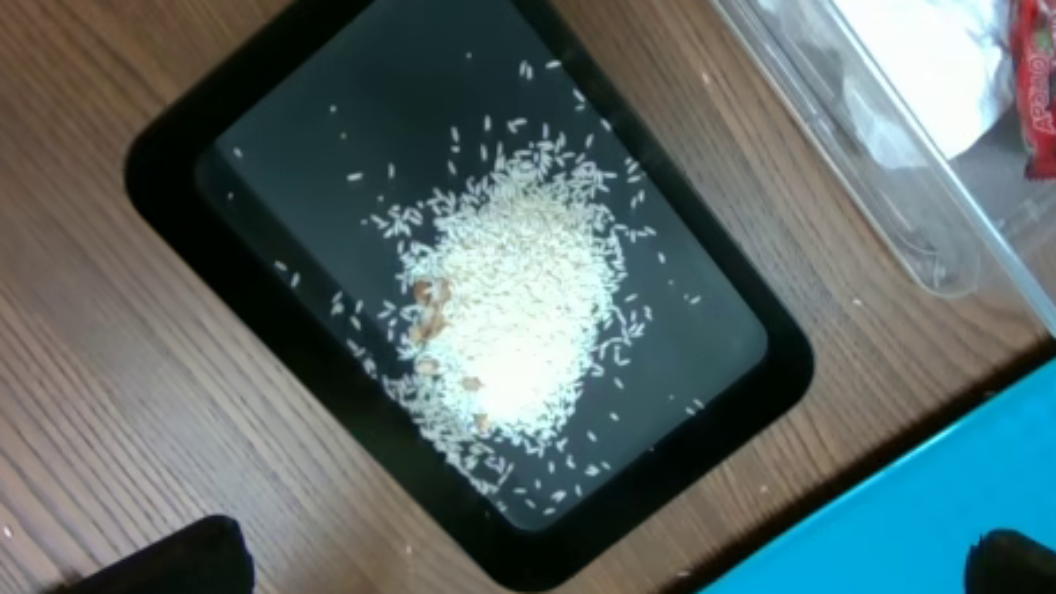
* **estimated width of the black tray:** 20.6 centimeters
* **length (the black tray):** 29.5 centimeters
